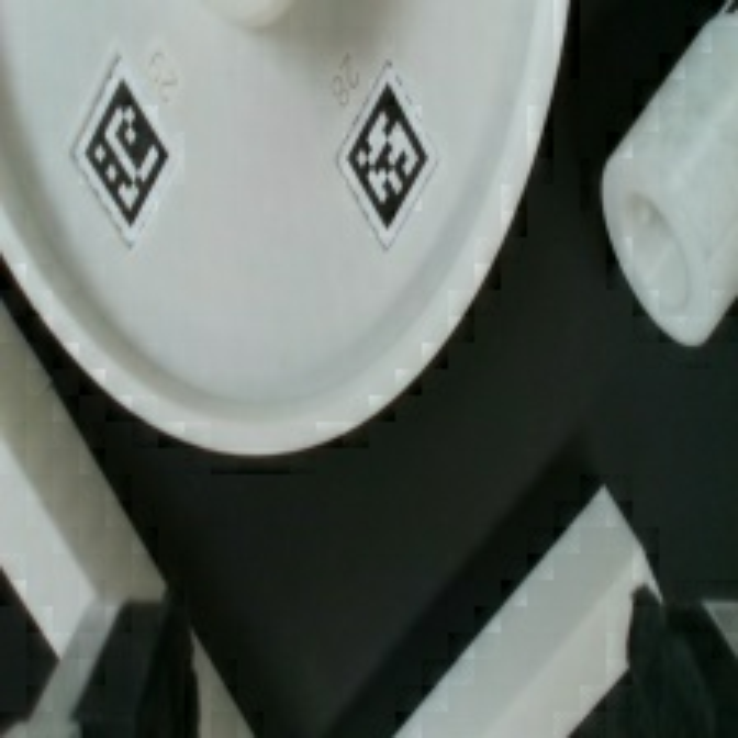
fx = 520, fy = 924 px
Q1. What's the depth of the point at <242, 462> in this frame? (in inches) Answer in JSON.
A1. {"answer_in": 7.9}

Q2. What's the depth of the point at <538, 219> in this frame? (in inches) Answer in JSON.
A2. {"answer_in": 7.5}

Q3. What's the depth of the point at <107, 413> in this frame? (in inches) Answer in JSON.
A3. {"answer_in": 7.6}

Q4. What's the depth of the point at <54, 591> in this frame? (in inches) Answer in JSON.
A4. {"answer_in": 6.8}

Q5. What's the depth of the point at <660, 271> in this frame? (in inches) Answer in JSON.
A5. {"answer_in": 7.0}

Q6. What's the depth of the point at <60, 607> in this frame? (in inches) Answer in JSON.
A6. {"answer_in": 6.8}

